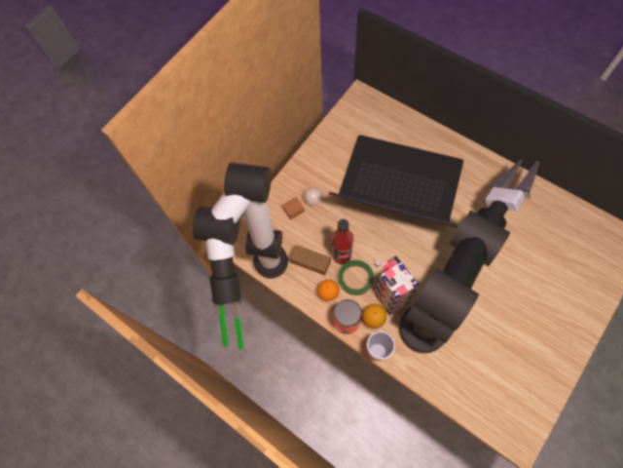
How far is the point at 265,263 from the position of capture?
140.6cm

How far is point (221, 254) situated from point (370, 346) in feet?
1.72

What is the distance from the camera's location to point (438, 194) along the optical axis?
1.53m

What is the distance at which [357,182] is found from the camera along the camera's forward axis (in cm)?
156.0

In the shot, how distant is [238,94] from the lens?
145.8cm

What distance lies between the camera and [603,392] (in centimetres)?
200.7

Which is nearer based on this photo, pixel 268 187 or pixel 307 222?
pixel 268 187

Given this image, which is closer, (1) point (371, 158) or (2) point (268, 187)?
(2) point (268, 187)

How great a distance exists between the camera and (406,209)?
4.988ft

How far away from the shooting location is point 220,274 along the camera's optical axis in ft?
3.58

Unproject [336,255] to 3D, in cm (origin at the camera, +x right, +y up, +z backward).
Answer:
(6.9, -6.2, -141.8)

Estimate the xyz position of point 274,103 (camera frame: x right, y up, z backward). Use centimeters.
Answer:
(-12.8, 43.8, -167.7)

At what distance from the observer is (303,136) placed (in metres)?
2.06

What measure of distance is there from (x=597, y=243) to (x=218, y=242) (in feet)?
3.60

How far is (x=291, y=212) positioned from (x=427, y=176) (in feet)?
1.44

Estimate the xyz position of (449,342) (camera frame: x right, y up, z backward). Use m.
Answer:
(0.375, -0.297, -1.377)

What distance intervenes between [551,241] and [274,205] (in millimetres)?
826

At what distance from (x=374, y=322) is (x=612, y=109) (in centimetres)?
193.3

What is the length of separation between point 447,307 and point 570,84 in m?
1.99

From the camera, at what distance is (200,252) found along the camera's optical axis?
1826 mm
